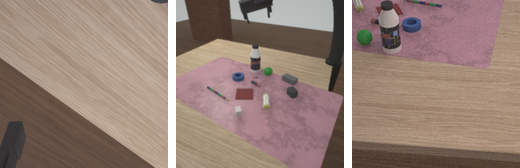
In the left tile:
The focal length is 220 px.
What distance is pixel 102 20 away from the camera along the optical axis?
34.1cm

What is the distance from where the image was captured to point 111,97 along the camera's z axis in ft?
1.451

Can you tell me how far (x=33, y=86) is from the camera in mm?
1677

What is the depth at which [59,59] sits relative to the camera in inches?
16.14

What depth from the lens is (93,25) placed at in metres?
0.349

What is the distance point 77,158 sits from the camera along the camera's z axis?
222.6 centimetres

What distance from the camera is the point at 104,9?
328mm

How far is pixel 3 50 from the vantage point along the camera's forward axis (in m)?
0.427

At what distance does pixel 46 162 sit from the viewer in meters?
2.425
